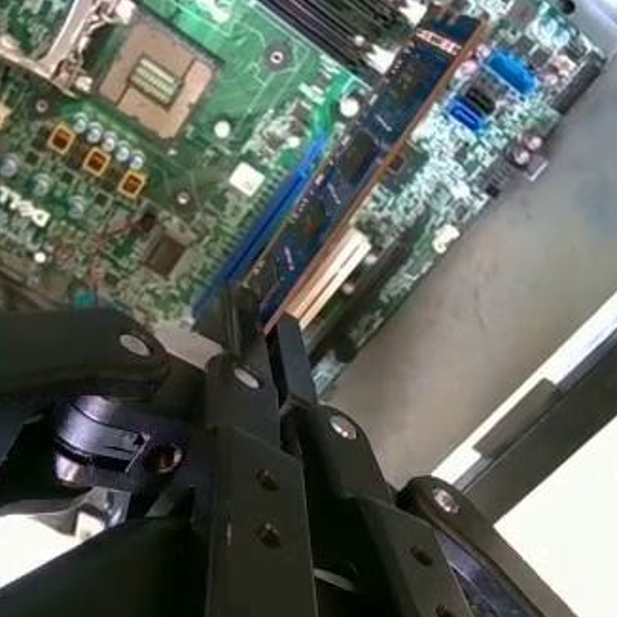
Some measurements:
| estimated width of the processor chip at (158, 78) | 3.9 centimeters. |
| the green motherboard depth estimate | 35.1 centimeters. |
